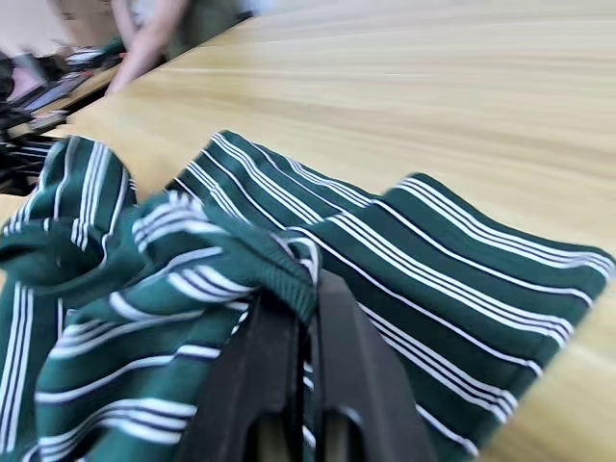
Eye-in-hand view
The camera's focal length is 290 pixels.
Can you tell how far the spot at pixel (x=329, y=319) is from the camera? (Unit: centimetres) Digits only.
6.8
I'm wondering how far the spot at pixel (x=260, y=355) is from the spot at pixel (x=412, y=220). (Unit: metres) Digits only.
0.123
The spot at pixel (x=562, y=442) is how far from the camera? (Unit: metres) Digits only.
0.100
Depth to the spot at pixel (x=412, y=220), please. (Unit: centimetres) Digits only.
15.8
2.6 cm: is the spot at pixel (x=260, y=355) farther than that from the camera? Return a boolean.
true
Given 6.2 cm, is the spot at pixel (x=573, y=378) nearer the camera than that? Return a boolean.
false
